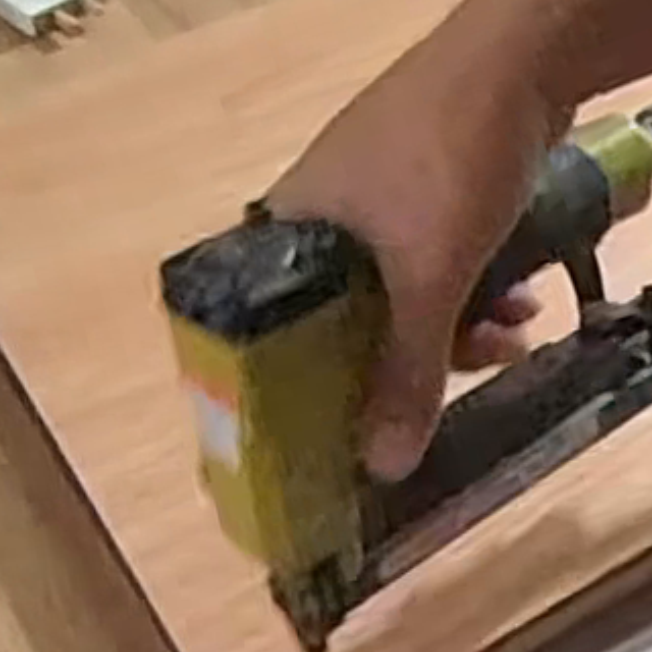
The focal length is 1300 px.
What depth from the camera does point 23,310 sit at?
55.4 centimetres

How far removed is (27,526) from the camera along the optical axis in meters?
0.52

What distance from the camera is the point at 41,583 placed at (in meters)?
0.50

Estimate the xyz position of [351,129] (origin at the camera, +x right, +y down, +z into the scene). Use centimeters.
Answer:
(0.7, -5.5, 36.2)

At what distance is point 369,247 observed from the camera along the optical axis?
350 mm

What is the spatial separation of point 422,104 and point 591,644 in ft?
0.76

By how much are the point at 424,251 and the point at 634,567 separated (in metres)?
0.20

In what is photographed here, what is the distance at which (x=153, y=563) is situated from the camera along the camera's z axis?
469 mm

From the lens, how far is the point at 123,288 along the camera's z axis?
56.8 centimetres

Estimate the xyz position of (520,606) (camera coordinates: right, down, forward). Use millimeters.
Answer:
(67, 96, 465)

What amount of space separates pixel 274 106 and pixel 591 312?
0.848ft

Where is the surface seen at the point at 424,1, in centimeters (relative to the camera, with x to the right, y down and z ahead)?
(5.6, -18.2, 71.8)

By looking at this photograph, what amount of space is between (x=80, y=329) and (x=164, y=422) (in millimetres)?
63

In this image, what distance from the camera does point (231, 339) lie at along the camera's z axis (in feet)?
1.08

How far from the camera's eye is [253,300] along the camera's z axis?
1.077 ft

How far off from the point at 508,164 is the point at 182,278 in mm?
90

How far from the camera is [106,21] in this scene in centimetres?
73.3
